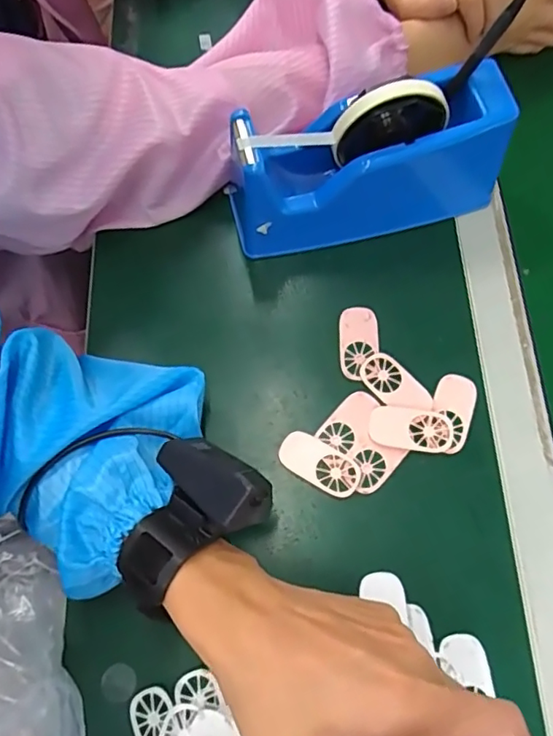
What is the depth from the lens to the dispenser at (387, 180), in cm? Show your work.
Opposite edges: (236, 224), (518, 118)
Physical size parallel to the image plane ~ 22.2 cm
Apparent size = sqrt((518 - 236)**2 + (224 - 118)**2) = 301 px
Focal length ~ 550 px
Depth = focal length * physical size / apparent size = 550 * 22.2 / 301 = 40.6 cm
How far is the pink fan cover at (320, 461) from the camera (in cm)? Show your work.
Opposite edges: (281, 443), (357, 488)
Physical size parallel to the image plane ~ 6.1 cm
Apparent size = sqrt((357 - 281)**2 + (488 - 443)**2) = 88 px
Depth = focal length * physical size / apparent size = 550 * 6.1 / 88 = 38.1 cm
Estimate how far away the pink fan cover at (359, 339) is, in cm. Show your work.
Opposite edges: (358, 307), (360, 381)
Physical size parallel to the image plane ~ 5.6 cm
Apparent size = sqrt((360 - 358)**2 + (381 - 307)**2) = 74 px
Depth = focal length * physical size / apparent size = 550 * 5.6 / 74 = 41.6 cm
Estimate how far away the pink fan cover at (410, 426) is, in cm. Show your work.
Opposite edges: (369, 424), (453, 435)
Physical size parallel to the image plane ~ 6.0 cm
Apparent size = sqrt((453 - 369)**2 + (435 - 424)**2) = 85 px
Depth = focal length * physical size / apparent size = 550 * 6.0 / 85 = 38.8 cm
